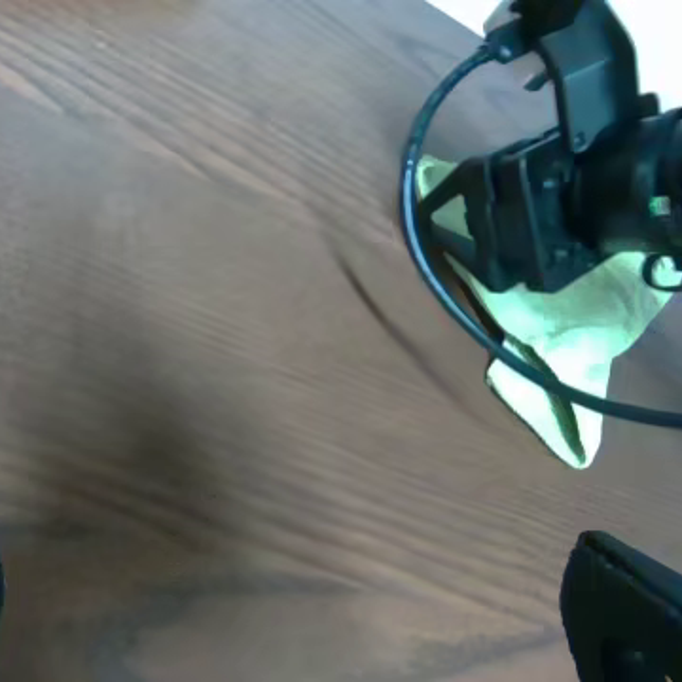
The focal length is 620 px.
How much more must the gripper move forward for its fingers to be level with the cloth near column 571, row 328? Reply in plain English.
It's 28.1 cm.
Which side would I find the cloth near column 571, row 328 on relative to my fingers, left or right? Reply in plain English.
For the cloth near column 571, row 328, it's right.
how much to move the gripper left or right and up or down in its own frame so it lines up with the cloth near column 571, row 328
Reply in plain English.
You'd move 18.6 cm to the right and 9.0 cm down.
